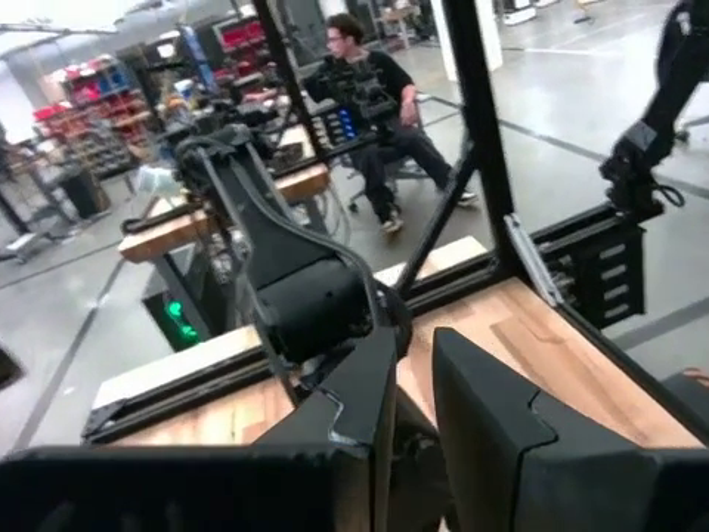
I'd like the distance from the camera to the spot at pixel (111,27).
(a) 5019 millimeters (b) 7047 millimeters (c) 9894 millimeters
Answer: a
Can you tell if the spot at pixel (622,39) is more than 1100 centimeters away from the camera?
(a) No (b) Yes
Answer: a
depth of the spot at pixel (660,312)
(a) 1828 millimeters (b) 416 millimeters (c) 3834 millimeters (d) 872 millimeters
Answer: a
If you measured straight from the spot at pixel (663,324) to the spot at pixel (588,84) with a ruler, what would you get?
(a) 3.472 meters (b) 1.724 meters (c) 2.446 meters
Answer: a
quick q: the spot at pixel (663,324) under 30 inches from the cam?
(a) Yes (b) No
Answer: b
